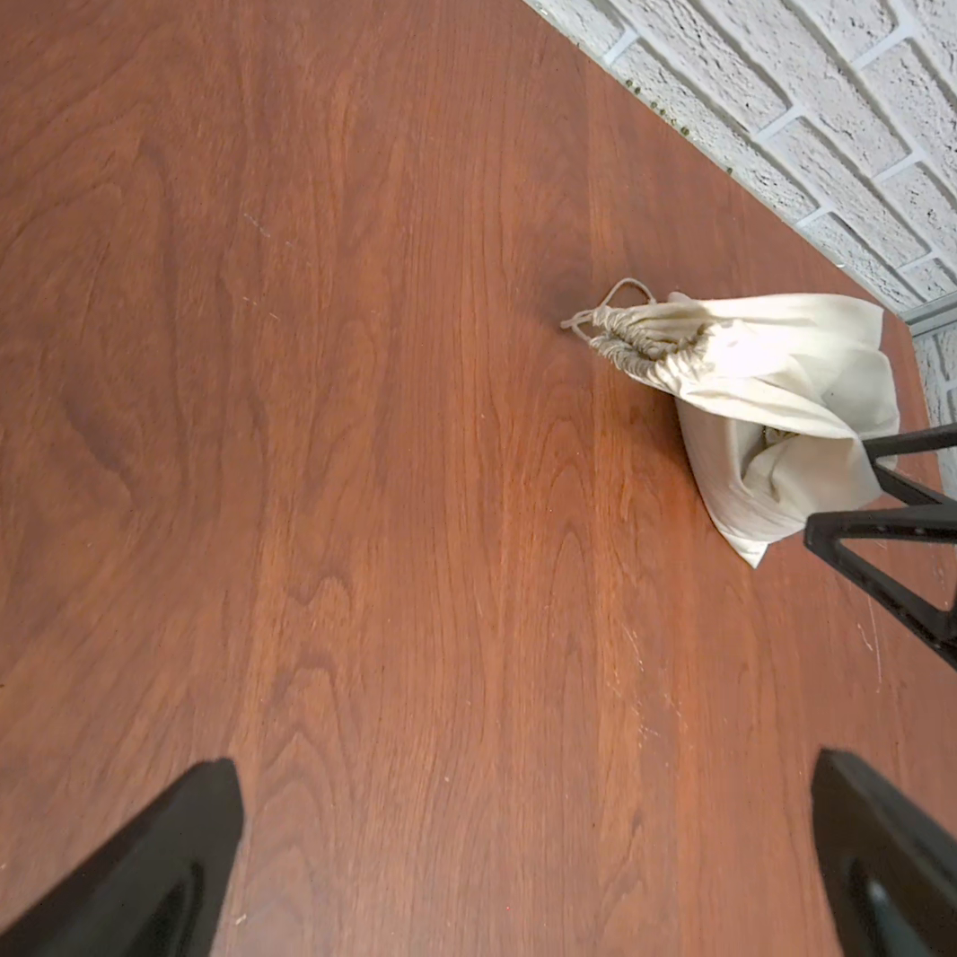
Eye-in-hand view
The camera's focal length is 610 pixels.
Tell me how far the end effector's fingertips are from the cream cloth sack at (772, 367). (Unit: centimetres) Answer in JSON.
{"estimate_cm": 29.5}
